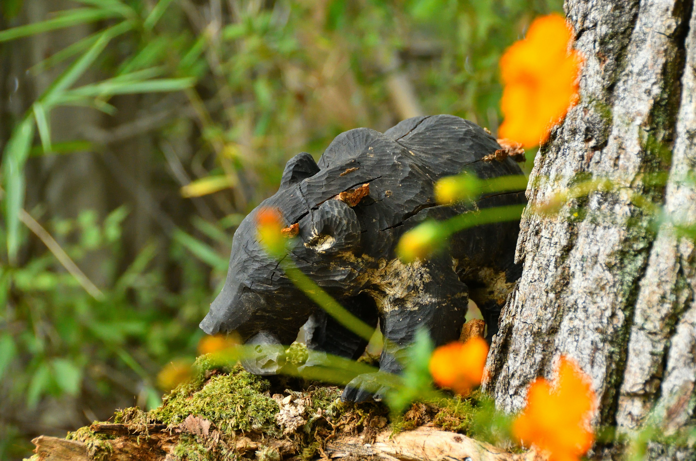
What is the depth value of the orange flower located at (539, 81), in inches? approximately 13.3 inches
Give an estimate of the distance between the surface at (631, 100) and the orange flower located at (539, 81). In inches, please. approximately 1.6 inches
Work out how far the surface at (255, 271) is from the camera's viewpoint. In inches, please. approximately 14.6 inches
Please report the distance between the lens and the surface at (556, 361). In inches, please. approximately 13.2 inches
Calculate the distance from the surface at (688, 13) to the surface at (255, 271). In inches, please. approximately 8.7 inches
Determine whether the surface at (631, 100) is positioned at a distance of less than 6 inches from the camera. no
